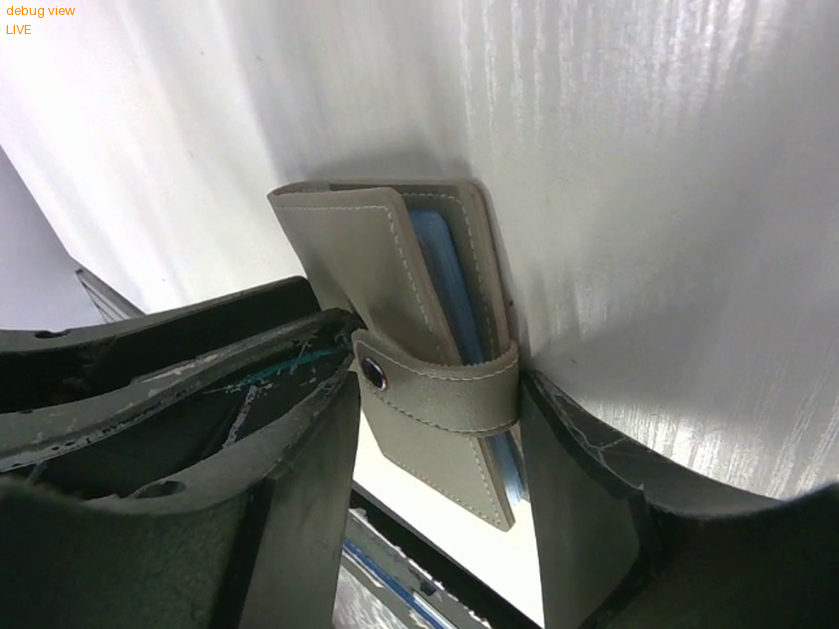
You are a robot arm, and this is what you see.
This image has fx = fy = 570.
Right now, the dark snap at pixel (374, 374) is 1.7 cm from the gripper tips.
